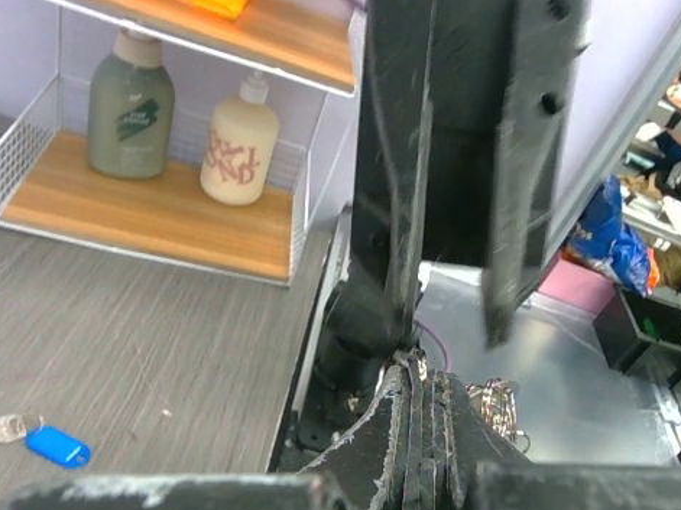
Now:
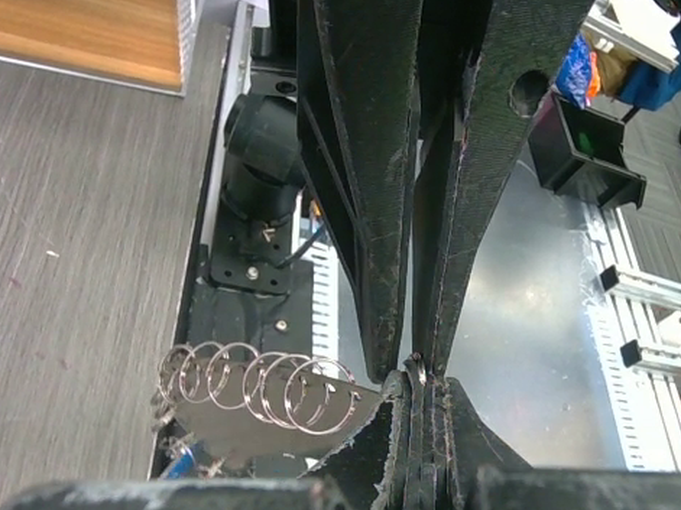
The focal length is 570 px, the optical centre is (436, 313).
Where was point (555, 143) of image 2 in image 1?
[621, 328]
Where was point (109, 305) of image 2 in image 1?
[206, 461]
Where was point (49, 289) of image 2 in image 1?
[159, 444]
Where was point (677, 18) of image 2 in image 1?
out of view
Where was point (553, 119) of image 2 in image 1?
[616, 306]
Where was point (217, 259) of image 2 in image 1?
[305, 423]
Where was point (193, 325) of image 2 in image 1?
hidden
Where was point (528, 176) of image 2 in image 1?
[596, 359]
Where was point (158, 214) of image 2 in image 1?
[258, 382]
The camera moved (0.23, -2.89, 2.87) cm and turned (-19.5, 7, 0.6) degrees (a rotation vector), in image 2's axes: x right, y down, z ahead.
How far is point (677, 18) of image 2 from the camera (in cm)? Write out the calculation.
Match in image 1: out of view, so can't triangulate
Estimated depth ≈ 123.2 cm
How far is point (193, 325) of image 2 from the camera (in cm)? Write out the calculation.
Match in image 1: hidden, so can't triangulate
Estimated depth ≈ 46.2 cm
